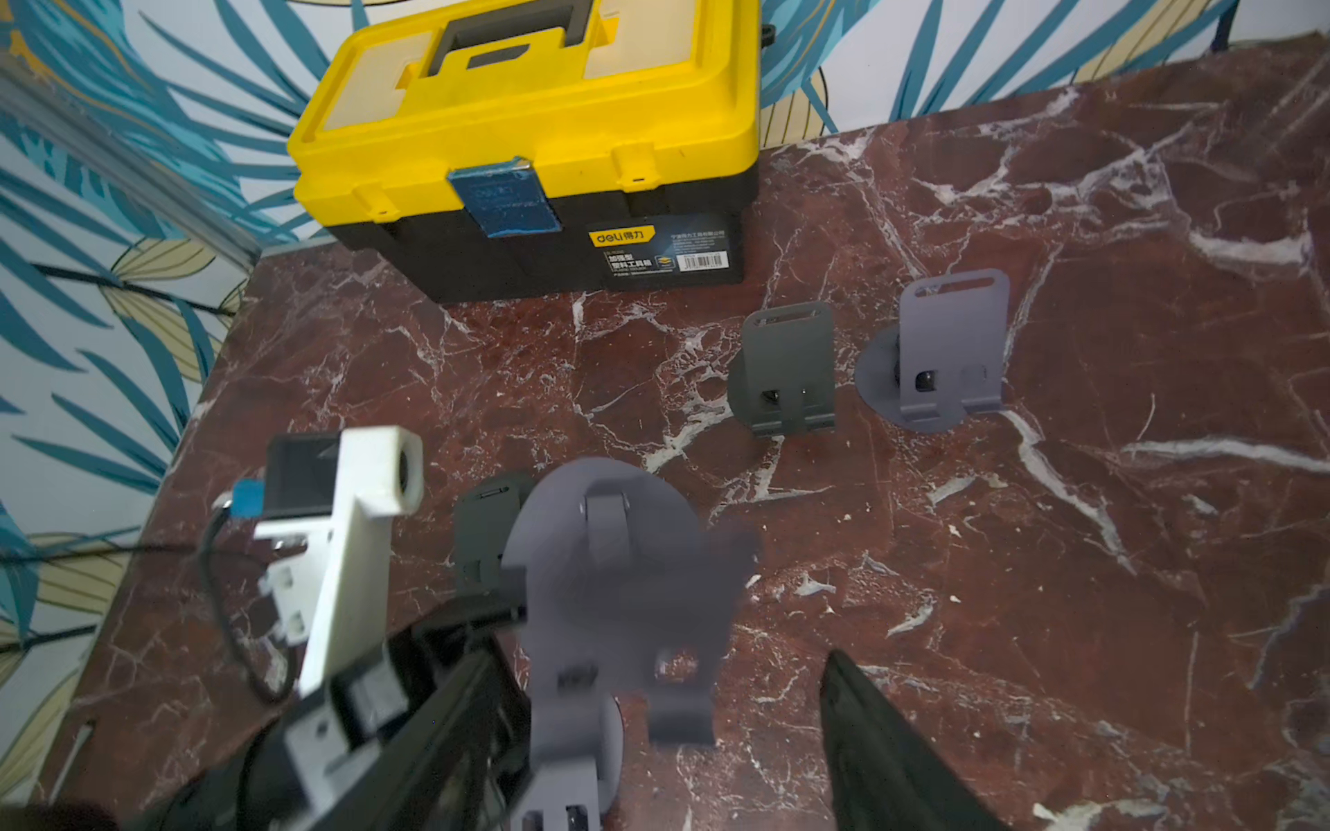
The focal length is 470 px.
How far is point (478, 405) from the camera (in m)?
0.441
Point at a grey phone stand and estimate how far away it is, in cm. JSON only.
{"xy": [930, 368], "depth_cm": 29.9}
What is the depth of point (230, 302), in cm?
65.0
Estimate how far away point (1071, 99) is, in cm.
41.9
